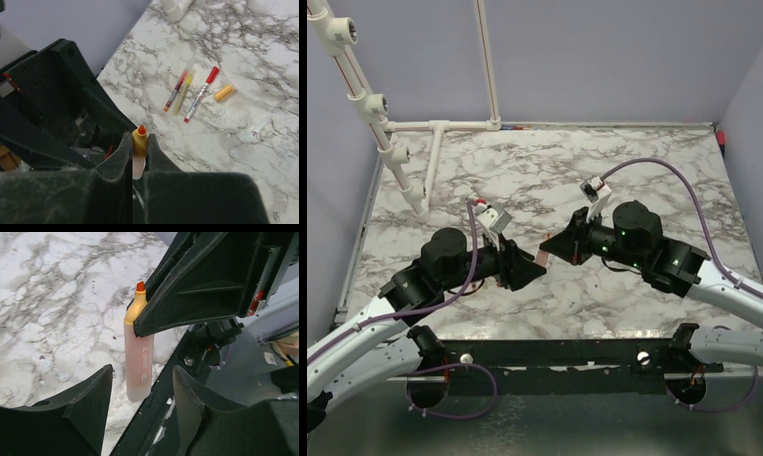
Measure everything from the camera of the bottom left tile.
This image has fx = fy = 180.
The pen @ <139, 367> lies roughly 5 mm from the fingertips.
